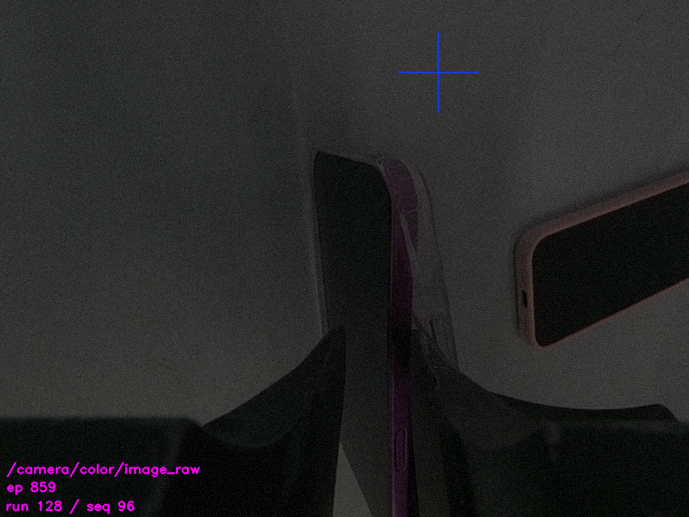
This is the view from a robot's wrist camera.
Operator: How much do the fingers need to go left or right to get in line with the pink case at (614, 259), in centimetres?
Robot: 14.0 to the right
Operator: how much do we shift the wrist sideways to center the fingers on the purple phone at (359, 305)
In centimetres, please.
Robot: 0.6 to the left
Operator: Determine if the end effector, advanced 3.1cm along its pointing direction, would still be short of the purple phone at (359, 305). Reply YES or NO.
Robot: NO.
